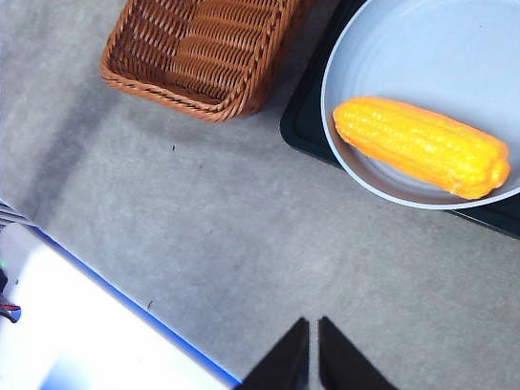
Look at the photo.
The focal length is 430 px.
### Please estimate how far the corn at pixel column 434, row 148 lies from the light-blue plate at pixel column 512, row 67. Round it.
0.10 m.

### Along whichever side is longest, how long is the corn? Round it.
0.13 m.

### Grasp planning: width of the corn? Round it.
0.04 m.

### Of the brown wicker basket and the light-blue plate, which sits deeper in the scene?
The brown wicker basket.

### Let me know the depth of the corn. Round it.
0.28 m.

